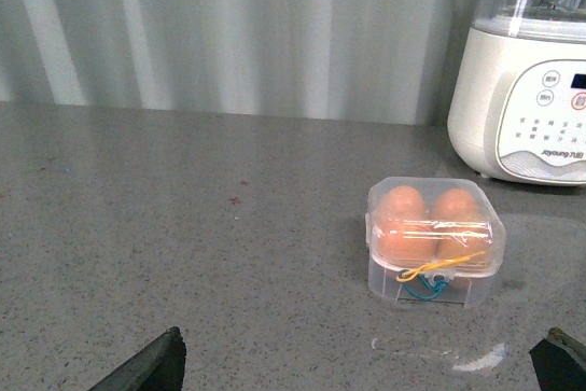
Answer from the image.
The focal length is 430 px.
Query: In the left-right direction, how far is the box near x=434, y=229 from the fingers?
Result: I'd say 74 millimetres right.
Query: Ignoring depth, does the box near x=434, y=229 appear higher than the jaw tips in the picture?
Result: Yes.
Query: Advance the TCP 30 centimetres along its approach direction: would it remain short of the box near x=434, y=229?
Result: No.
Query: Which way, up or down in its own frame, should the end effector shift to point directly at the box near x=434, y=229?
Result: Go down.
